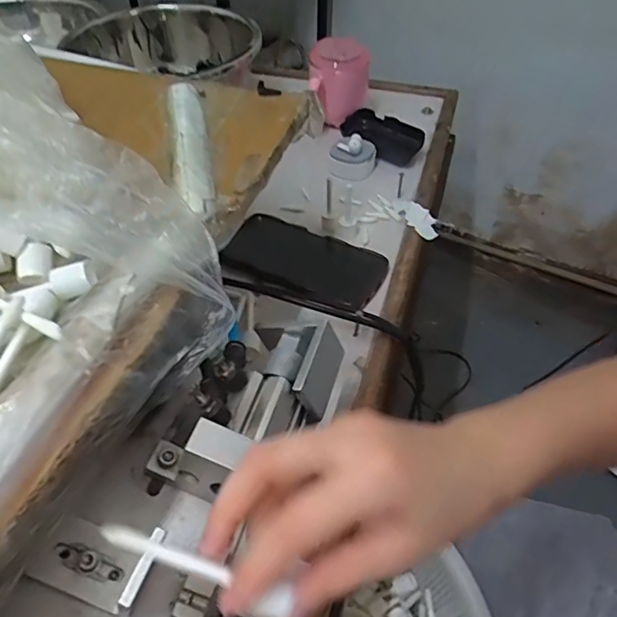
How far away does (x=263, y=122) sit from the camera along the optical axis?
0.409m

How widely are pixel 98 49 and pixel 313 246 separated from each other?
1.314 ft

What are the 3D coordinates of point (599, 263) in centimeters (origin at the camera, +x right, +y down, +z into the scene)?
(77.7, -11.9, 136.0)

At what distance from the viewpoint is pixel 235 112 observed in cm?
42.1

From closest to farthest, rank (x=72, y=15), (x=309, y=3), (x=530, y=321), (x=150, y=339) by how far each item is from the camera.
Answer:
1. (x=150, y=339)
2. (x=72, y=15)
3. (x=309, y=3)
4. (x=530, y=321)

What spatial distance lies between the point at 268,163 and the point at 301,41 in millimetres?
1214

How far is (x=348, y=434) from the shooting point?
21.4 cm

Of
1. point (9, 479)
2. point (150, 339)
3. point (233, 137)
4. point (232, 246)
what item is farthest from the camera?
point (232, 246)

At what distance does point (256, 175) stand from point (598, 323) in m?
1.391

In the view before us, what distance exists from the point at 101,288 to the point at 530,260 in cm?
143.9

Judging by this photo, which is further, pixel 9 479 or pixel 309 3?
pixel 309 3

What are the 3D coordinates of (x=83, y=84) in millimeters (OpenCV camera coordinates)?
(-209, -208, 474)

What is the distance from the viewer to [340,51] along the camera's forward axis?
0.660 meters

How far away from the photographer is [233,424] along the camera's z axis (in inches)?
11.67

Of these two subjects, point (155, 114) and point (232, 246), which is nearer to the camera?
point (155, 114)

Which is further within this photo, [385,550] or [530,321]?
[530,321]

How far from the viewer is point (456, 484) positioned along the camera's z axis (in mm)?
219

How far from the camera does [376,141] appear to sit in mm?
683

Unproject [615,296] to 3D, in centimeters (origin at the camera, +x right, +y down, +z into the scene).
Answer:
(83.3, -3.2, 138.1)

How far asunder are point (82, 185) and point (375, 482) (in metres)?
0.214

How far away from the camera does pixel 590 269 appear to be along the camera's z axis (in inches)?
54.68

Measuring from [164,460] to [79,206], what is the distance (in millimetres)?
157

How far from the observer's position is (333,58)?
26.36 inches
